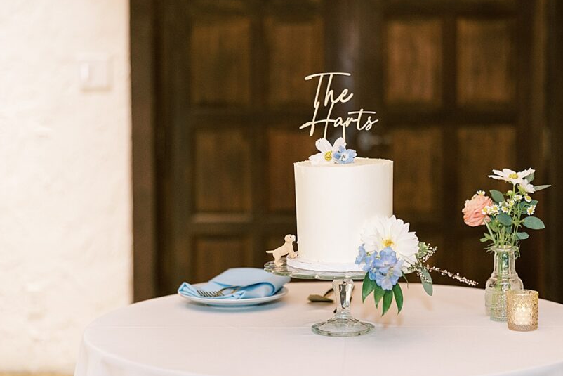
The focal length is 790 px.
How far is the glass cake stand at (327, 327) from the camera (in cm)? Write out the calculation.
Endpoints: (265, 264), (373, 328)
Physical span ≈ 25.2 cm
Apparent span = √((373 − 265)² + (328 − 264)²) = 126 px
Depth = focal length × physical span ÷ apparent span = 790 × 25.2 ÷ 126 = 158.0 cm
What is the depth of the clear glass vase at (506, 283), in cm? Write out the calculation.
Endpoints: (512, 246), (498, 321)
Physical span ≈ 16.3 cm
Apparent span = √((512 − 498)² + (321 − 246)²) = 76 px
Depth = focal length × physical span ÷ apparent span = 790 × 16.3 ÷ 76 = 169.4 cm
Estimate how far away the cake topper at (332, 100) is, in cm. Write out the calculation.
Endpoints: (301, 124), (375, 124)
Physical span ≈ 15.1 cm
Apparent span = 375 − 301 = 74 px
Depth = focal length × physical span ÷ apparent span = 790 × 15.1 ÷ 74 = 161.2 cm
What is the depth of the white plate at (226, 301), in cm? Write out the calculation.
Endpoints: (180, 297), (288, 291)
Physical span ≈ 24.5 cm
Apparent span = √((288 − 180)² + (297 − 291)²) = 108 px
Depth = focal length × physical span ÷ apparent span = 790 × 24.5 ÷ 108 = 179.2 cm
